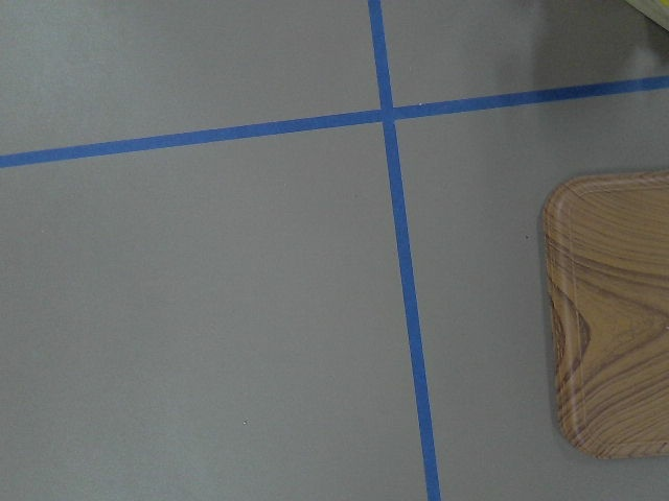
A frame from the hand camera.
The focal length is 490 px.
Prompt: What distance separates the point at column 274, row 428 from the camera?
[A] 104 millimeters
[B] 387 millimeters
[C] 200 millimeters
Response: B

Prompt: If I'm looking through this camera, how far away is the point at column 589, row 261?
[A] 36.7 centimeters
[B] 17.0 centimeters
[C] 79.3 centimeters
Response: A

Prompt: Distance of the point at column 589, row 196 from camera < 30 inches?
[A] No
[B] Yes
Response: B

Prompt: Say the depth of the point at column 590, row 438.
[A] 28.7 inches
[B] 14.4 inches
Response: B

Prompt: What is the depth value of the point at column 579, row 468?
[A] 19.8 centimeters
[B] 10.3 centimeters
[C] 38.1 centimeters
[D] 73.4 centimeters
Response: C

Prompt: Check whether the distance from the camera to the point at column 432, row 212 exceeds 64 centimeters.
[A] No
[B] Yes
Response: A

